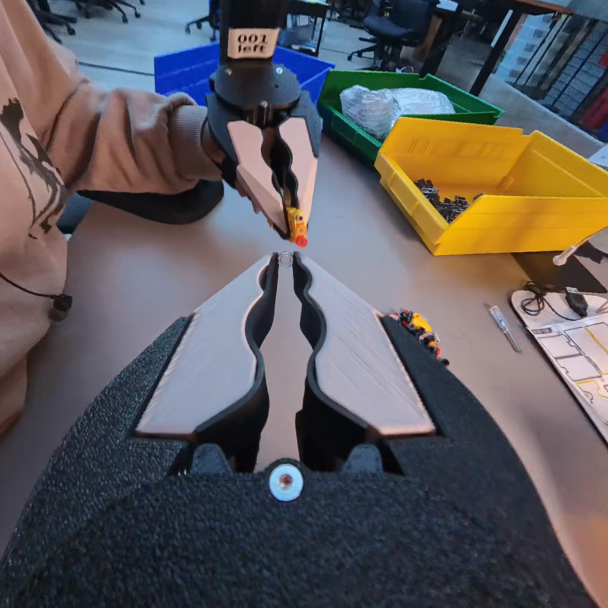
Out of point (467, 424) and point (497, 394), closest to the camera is point (467, 424).
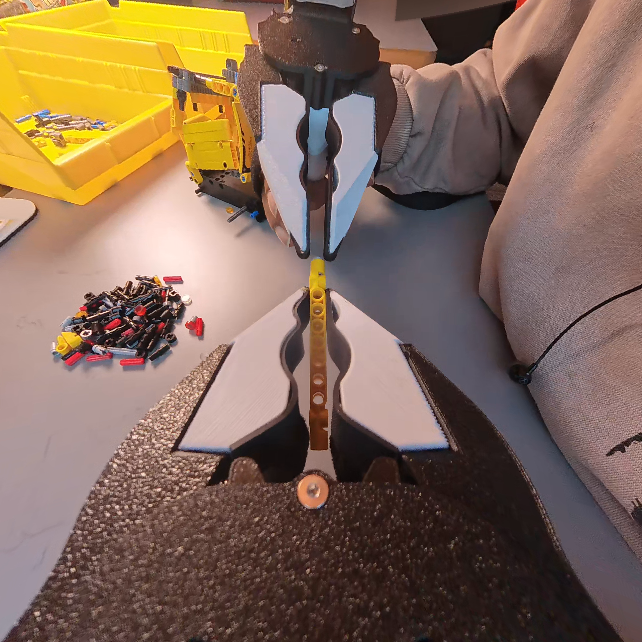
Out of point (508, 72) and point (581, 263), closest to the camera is point (581, 263).
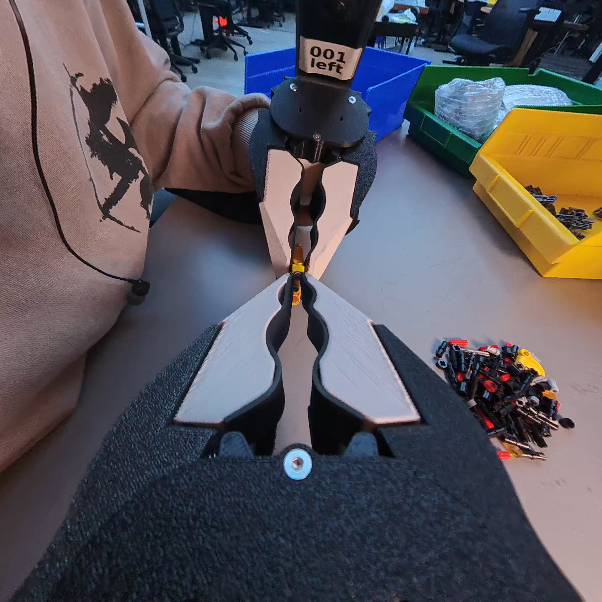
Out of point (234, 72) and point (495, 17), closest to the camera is point (495, 17).
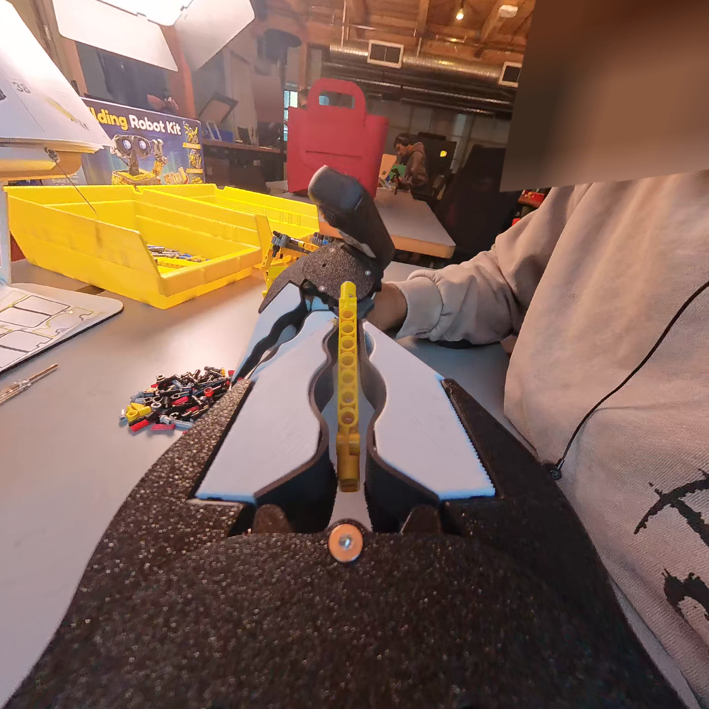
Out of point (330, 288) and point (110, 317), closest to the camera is point (330, 288).
